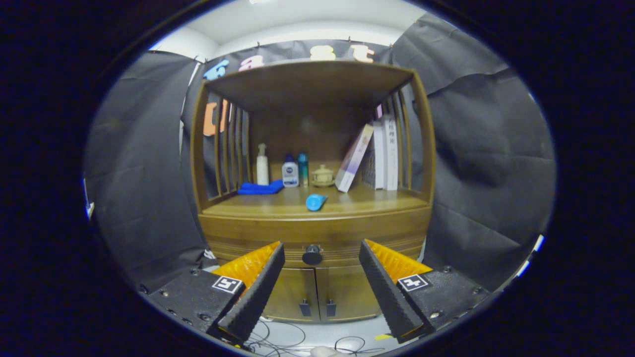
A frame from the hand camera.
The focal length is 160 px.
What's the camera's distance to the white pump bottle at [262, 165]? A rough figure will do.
Approx. 59 cm
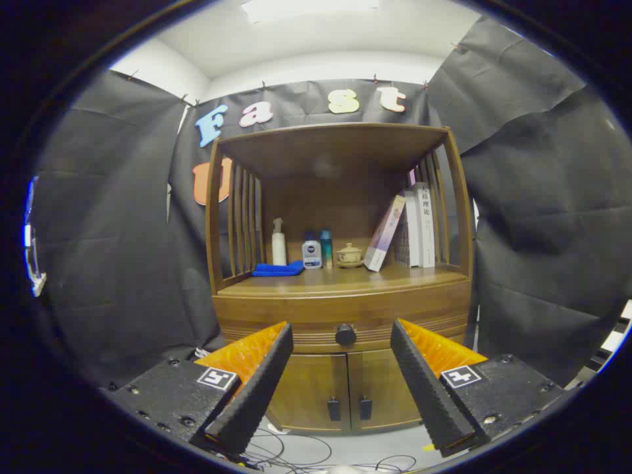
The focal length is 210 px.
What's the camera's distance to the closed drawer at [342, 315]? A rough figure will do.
Approx. 37 cm
